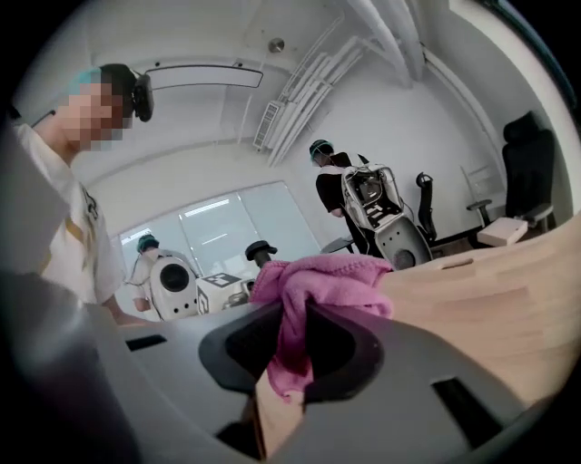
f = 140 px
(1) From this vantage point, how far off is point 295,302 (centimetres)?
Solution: around 9.4 cm
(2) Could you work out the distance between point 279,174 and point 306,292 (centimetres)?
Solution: around 305.8 cm
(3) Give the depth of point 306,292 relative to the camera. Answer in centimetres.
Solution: around 9.6 cm
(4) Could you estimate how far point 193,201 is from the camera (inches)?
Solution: around 76.6 in
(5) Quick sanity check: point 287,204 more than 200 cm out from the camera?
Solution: yes
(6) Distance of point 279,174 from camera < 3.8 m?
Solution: yes
